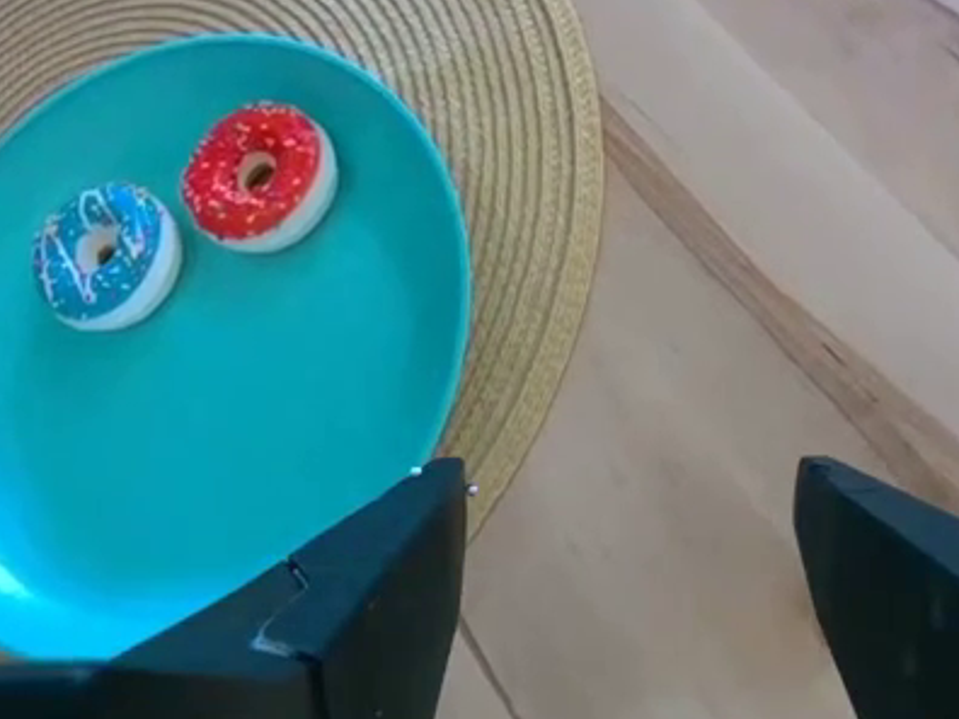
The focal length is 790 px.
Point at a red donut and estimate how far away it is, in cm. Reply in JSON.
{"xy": [262, 175], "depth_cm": 24.8}
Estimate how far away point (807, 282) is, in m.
0.23
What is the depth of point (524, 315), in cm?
23.7
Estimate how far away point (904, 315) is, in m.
0.22
